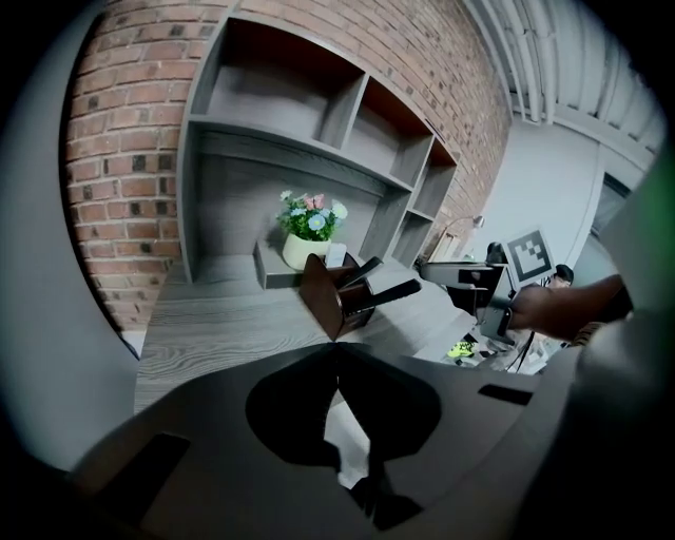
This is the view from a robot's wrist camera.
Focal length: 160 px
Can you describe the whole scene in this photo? A gripper with black jaws reaches toward a grey wooden desk with a shelving unit, set against a brick wall. On the desk are a dark brown holder with black-handled items in it and a pale pot of colourful flowers. To the right, a person's arm and a cluttered area of the room can be seen under a white ceiling.
which is deeper the spot at pixel (x=347, y=175) or the point at (x=400, y=288) The spot at pixel (x=347, y=175).
From this vantage point, how far off is the spot at pixel (x=452, y=246) in millimetres? 925 mm.
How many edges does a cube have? Twelve edges
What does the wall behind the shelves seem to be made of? Reddish brick
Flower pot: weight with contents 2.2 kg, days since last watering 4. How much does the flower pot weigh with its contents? The flower pot weighs 2.2 kg with its contents.
What margin of depth does the spot at pixel (x=386, y=292) have over the spot at pixel (x=435, y=274) in millimetres? 66 mm.
